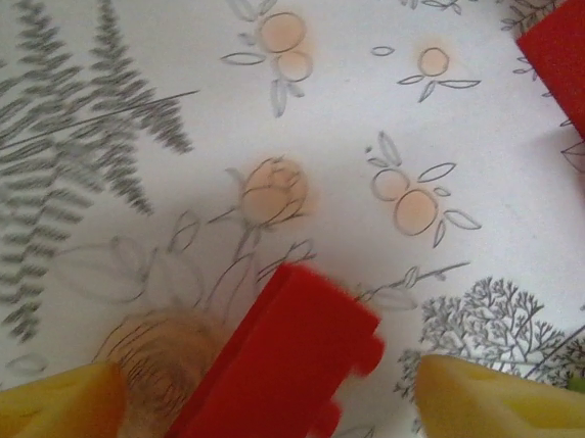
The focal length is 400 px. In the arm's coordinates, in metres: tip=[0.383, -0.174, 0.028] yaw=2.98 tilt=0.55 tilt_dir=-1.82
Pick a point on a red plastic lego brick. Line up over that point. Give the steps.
Red plastic lego brick: at (265, 393)
Where the gripper would land: (268, 378)
Error right in the picture ~ -0.001 m
Error up in the picture ~ 0.003 m
Picture right, in the arm's axes = (cos(yaw), sin(yaw)) = (cos(2.98), sin(2.98)) = (-0.987, 0.161)
Picture up, in the arm's axes = (-sin(yaw), cos(yaw)) = (-0.161, -0.987)
Move = error right * picture right + error up * picture up = -0.001 * (-0.987, 0.161) + 0.003 * (-0.161, -0.987) = (0.001, -0.003) m
Goal = tip + move = (0.383, -0.174) + (0.001, -0.003) = (0.384, -0.177) m
Distance to move = sqrt(0.001**2 + (-0.003)**2) = 0.003 m
Lined up before the move (within 0.02 m)? 0.003 < 0.02, so yes
